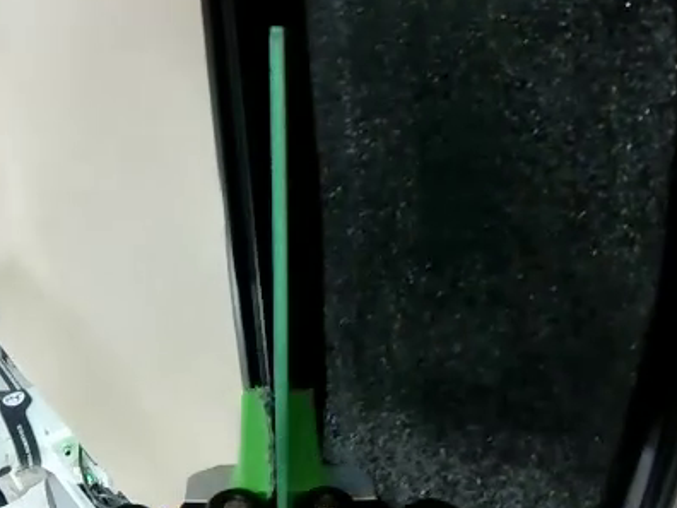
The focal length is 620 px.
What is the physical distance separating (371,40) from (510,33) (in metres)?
0.039

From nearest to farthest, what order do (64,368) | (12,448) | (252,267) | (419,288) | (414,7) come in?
(414,7), (419,288), (252,267), (64,368), (12,448)

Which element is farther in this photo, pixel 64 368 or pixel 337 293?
pixel 64 368

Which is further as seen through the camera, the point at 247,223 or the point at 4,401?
the point at 4,401

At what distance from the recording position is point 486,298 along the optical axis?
0.469 ft

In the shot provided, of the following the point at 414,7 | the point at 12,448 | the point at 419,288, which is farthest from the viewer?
the point at 12,448

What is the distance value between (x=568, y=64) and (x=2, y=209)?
525mm

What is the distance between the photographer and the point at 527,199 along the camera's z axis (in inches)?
5.06

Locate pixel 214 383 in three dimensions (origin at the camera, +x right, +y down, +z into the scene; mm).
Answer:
(-58, 62, 283)

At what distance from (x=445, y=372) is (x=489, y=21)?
0.086 meters

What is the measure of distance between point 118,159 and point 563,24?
241 millimetres

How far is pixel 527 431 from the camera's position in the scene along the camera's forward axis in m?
0.142

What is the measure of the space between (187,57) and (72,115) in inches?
5.42

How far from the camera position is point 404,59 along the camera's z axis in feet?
0.463

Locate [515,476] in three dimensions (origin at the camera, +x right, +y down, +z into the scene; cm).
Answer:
(4.6, 5.6, 14.7)

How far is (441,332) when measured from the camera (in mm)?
155

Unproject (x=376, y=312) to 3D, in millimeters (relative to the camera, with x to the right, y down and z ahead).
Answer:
(11, 16, 171)

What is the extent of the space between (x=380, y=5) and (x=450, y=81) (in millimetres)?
27

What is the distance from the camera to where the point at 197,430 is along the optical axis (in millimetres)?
313

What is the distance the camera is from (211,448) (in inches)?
12.02

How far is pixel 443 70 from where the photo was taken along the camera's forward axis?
0.135 metres

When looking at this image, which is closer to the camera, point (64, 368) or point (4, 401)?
point (64, 368)

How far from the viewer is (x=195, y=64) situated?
22.4cm
